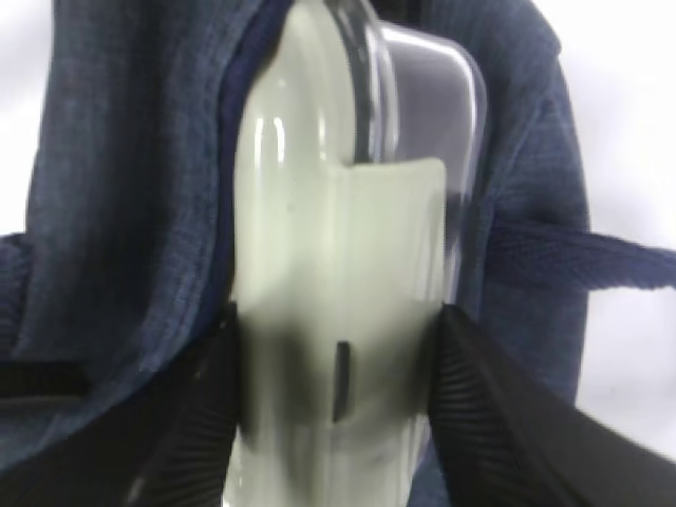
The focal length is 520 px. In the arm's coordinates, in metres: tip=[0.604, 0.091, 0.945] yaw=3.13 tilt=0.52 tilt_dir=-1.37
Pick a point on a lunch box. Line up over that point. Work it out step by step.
Lunch box: pixel (339, 275)
Where the gripper would land: (335, 343)
Offset right in the image ≈ 0.004 m
Offset up in the image ≈ 0.016 m
Image right, in the arm's axes = (cos(yaw), sin(yaw)) = (cos(3.13), sin(3.13)) = (-1.000, 0.012)
Image up, in the arm's axes = (-sin(yaw), cos(yaw)) = (-0.012, -1.000)
Move = offset right * image right + offset up * image up = 0.004 * (-1.000, 0.012) + 0.016 * (-0.012, -1.000) = (-0.004, -0.016) m
New position = tip + move = (0.604, 0.091) + (-0.004, -0.016) = (0.600, 0.075) m
Distance to move = sqrt((-0.004)^2 + (-0.016)^2) = 0.016 m
Lined up before moving (within 0.02 m)? 0.016 < 0.02, so yes
